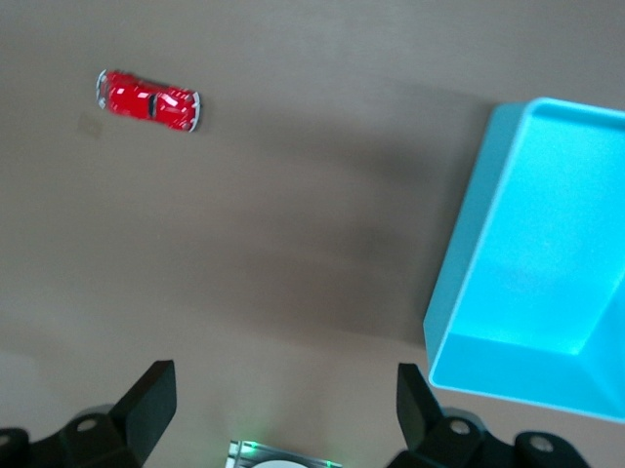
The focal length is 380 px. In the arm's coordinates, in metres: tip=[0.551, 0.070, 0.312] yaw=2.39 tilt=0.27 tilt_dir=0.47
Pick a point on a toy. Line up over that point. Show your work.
Toy: at (148, 99)
Going straight down, the gripper lands at: (327, 190)
Gap right in the picture ≈ -0.192 m
Gap up in the picture ≈ 0.106 m
Picture right, in the arm's axes = (cos(yaw), sin(yaw)) = (cos(2.39), sin(2.39)) = (-0.731, 0.683)
Picture up, in the arm's axes = (-sin(yaw), cos(yaw)) = (-0.683, -0.731)
Move = gap right × picture right + gap up × picture up = -0.192 × (-0.731, 0.683) + 0.106 × (-0.683, -0.731) = (0.068, -0.209) m
Goal = tip + move = (0.551, 0.070) + (0.068, -0.209) = (0.619, -0.139) m
Distance to move = √(0.068² + (-0.209)²) = 0.220 m
Lined up already (within 0.02 m)? 0.220 ≥ 0.02, so no
